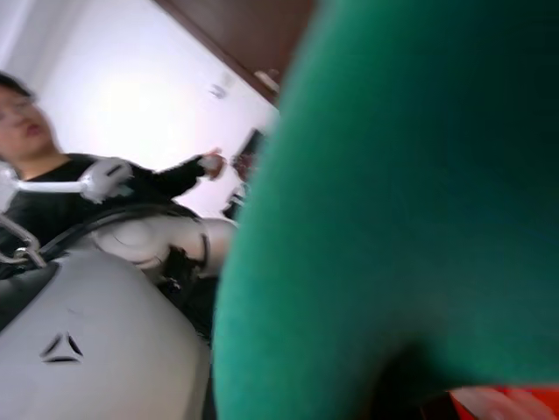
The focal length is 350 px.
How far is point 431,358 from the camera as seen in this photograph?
8.7 cm

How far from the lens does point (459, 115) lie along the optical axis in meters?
0.065

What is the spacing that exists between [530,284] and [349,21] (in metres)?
0.071

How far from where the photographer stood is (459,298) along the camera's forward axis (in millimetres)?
79

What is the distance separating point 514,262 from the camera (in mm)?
73

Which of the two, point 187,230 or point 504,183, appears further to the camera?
point 187,230

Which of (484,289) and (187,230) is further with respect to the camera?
(187,230)

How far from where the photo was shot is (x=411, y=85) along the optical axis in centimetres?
8.2

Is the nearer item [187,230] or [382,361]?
[382,361]

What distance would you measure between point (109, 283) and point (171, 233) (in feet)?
0.468

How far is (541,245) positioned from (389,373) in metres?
0.045

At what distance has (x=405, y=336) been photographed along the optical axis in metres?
0.085

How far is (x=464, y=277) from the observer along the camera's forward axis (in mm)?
77

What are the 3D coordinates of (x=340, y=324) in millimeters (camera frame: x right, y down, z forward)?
(13, 25, 76)

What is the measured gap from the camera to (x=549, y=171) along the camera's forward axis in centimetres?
6.8

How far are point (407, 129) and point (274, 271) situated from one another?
0.121 feet

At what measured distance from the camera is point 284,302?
71 millimetres

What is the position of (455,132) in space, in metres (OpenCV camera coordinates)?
(0.033, -0.015, 0.066)

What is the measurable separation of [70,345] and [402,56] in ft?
0.677

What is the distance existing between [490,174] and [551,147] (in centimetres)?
1.1

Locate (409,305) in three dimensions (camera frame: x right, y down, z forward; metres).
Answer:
(0.031, 0.023, 0.082)
